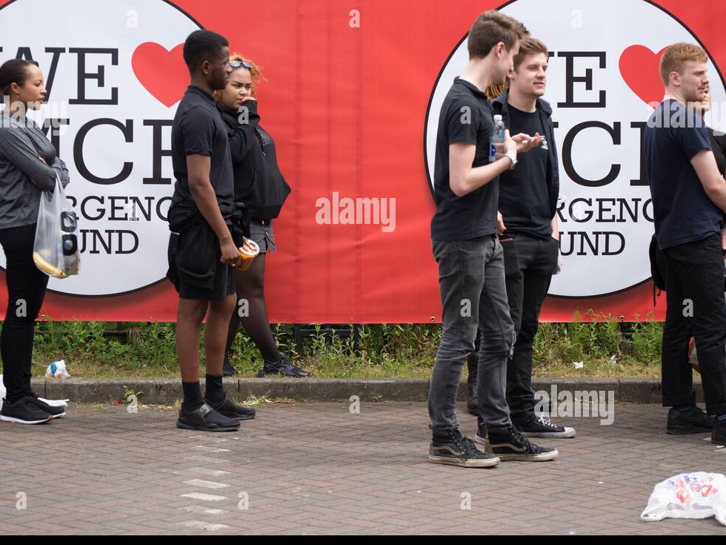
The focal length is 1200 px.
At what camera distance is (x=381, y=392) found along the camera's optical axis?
8.02m

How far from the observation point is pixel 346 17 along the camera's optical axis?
8260 millimetres

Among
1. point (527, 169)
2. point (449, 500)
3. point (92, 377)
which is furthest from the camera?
point (92, 377)

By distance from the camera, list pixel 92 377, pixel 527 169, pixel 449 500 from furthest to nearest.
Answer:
pixel 92 377 > pixel 527 169 > pixel 449 500

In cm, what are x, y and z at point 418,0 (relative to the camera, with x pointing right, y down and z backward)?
(38, -189, -828)

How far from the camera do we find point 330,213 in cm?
834

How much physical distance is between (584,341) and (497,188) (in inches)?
110

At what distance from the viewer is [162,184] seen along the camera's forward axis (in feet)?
27.4

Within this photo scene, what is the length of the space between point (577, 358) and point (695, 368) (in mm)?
1611

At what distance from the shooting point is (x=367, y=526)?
5048 mm

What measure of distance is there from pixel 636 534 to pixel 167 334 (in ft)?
14.6

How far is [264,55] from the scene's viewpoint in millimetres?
8286

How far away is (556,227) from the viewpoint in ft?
22.9

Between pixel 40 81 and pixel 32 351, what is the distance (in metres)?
1.83

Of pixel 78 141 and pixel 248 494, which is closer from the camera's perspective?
pixel 248 494

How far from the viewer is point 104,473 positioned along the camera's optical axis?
235 inches

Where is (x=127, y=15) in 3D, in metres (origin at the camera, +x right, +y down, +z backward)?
(-1.64, -1.78, -8.26)

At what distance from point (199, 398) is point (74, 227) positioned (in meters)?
1.25

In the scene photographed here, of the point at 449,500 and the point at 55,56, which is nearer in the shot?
the point at 449,500

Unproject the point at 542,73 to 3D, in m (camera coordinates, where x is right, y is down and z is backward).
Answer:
(0.99, -1.10, -6.58)

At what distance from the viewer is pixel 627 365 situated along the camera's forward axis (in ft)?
27.9

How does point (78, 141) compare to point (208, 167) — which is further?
point (78, 141)

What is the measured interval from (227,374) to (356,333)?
101 centimetres
